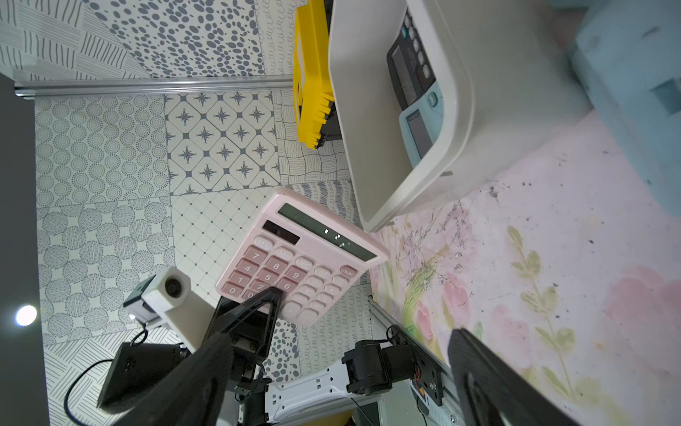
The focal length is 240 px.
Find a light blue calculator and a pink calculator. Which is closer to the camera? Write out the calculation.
Light blue calculator: at (422, 117), depth ≈ 30.0 cm
Pink calculator: at (306, 253), depth ≈ 22.1 cm
Comparison: 22.1 < 30.0
Closer: pink calculator
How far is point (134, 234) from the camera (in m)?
0.708
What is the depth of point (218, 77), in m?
0.768
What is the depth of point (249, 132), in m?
0.804
